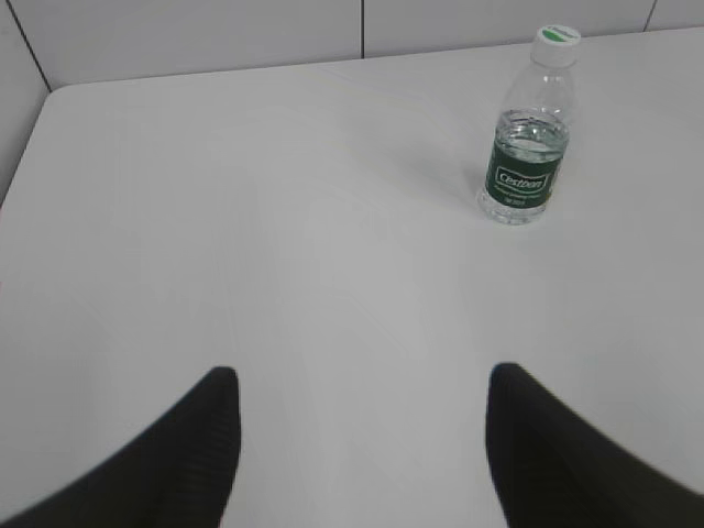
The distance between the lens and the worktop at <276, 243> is 501 millimeters.
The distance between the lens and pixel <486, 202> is 505 millimeters.
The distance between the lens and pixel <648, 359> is 407 millimeters.
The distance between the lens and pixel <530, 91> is 437 millimeters.
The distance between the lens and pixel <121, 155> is 600 millimeters.
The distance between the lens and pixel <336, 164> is 576 millimeters.
